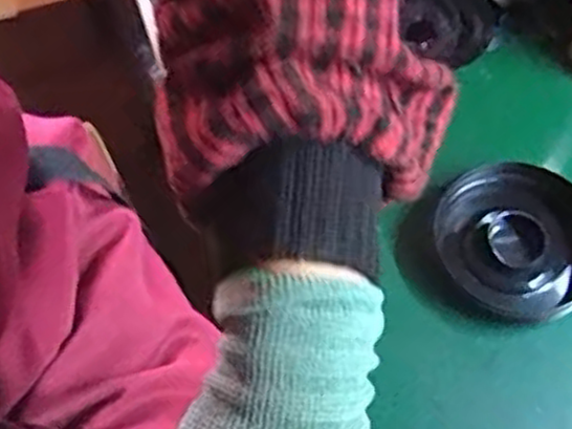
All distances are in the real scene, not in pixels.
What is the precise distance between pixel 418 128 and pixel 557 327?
0.309 meters

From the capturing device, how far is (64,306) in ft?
1.390

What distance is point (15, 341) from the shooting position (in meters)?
0.396

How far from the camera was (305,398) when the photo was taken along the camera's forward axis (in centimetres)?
23.4

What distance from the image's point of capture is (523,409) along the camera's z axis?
1.702 ft

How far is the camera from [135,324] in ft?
1.498

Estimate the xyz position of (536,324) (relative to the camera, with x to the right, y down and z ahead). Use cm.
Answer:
(17.6, 7.8, 54.9)

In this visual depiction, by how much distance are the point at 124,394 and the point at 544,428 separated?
0.278 metres

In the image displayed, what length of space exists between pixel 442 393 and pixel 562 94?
0.274m

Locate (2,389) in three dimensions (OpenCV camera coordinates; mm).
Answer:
(-148, 91, 401)

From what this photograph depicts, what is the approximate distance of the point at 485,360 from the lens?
21.08 inches

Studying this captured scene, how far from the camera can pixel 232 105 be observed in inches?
9.74

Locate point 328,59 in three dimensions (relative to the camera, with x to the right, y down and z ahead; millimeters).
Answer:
(14, -50, 264)

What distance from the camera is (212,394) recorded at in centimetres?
24.0

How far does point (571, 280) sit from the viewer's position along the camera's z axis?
0.578 m
